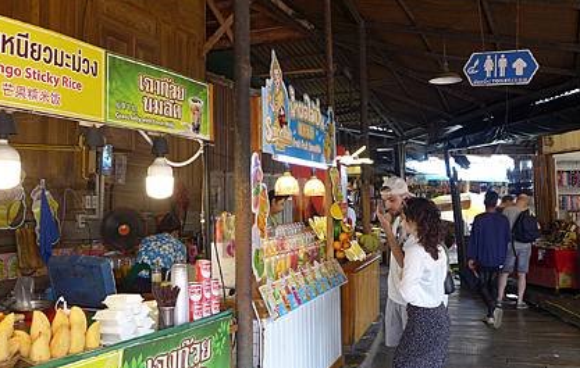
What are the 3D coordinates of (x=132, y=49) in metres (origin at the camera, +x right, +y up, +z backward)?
(-2.16, 1.85, -7.88)

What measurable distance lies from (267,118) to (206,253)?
3.88 ft

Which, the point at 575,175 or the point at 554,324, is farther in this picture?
the point at 575,175

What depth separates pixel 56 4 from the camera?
21.9ft

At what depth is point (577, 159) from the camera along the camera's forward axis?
12.6 metres

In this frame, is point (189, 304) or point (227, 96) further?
point (227, 96)

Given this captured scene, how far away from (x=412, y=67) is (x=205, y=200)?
8.49 meters

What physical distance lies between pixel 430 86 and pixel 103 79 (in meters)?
11.0

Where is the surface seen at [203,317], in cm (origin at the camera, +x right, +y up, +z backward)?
(-52, -81, -346)

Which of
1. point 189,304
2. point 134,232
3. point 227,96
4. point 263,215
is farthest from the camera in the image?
point 227,96

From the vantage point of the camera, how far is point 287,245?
4.87 m

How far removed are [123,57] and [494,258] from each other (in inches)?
271

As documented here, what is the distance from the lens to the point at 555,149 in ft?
40.2

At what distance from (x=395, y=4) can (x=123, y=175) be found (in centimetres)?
447

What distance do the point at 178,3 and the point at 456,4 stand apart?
14.0 feet

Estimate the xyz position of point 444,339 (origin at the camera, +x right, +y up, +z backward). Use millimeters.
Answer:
(1076, -1087, -4003)

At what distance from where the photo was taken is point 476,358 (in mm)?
6861

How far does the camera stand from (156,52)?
27.7ft

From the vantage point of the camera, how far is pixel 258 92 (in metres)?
4.83

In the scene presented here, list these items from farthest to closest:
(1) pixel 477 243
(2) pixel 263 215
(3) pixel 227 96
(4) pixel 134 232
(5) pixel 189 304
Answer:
(3) pixel 227 96
(1) pixel 477 243
(4) pixel 134 232
(2) pixel 263 215
(5) pixel 189 304

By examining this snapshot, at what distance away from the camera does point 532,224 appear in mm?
9207

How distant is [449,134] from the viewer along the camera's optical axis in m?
15.2

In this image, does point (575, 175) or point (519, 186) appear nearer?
point (575, 175)
